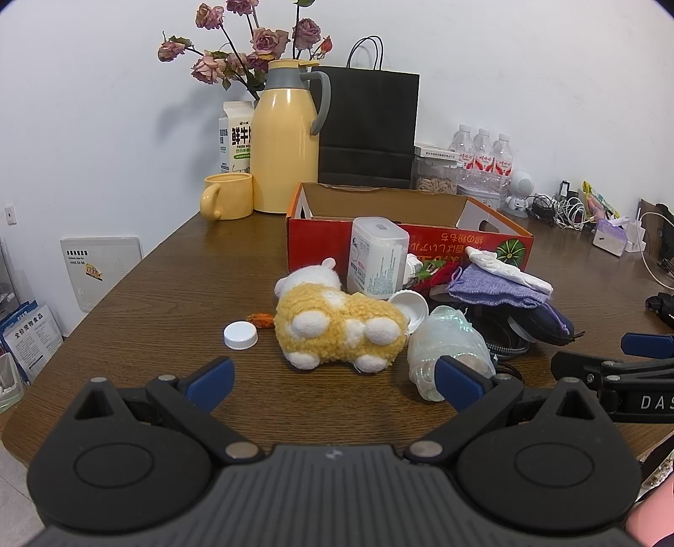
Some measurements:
1. Would shifting the white canister a little to the left in the picture bring it closer to the white cap at (240, 335) there?
yes
2. If detections are sorted by top-left-origin y in descending order, which comes first, the yellow thermos or the yellow plush toy?
the yellow plush toy
3. If this shot were displayed mirrored, like a selfie preview, is the white canister on the right or left of the white cap at (240, 335)?
left
